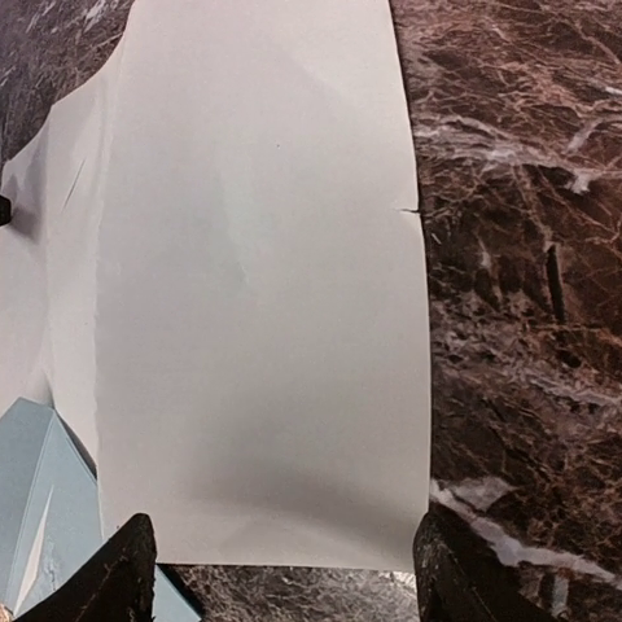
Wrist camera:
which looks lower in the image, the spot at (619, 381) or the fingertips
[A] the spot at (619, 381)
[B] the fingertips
[B]
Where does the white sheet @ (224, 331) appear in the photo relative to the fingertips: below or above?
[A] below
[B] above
[B]
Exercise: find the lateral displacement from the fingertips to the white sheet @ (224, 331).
Left by 0.017 meters.
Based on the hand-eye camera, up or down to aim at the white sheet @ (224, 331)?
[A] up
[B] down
[A]
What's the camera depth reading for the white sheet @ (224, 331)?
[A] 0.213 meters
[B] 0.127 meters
[B]
